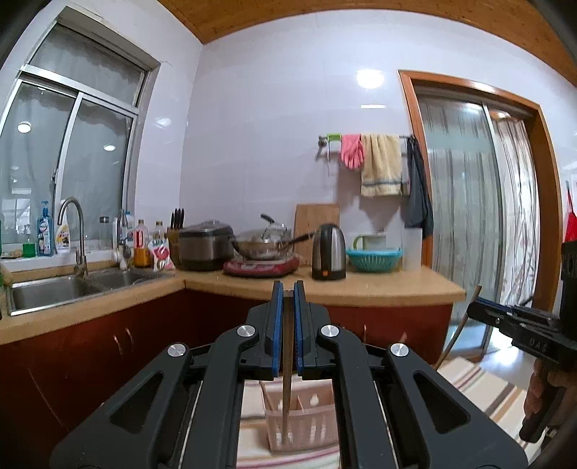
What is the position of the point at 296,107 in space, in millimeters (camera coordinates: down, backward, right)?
(-834, -1309, 47)

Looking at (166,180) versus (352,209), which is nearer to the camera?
(352,209)

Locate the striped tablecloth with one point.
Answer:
(480, 382)

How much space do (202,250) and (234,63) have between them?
5.200 ft

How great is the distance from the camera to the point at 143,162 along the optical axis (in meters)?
1.213

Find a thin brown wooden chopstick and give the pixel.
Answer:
(287, 379)

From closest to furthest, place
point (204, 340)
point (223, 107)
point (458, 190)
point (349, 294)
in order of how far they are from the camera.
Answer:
point (349, 294)
point (204, 340)
point (458, 190)
point (223, 107)

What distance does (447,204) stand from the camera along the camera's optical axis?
4.262ft

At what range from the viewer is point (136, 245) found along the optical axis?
1022 millimetres

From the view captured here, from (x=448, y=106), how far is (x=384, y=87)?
0.621m

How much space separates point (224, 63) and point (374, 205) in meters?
1.729

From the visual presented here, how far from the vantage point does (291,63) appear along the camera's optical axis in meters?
1.310

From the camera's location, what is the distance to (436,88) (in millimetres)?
1116

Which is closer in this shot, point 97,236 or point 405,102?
point 97,236

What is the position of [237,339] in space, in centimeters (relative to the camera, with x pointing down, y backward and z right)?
(3.8, -7.2, -1.9)

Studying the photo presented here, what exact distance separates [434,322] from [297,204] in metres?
0.976

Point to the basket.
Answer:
(307, 429)

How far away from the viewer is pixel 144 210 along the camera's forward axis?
125.2 centimetres

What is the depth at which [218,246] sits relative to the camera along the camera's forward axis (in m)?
1.072

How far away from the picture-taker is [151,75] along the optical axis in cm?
116.7
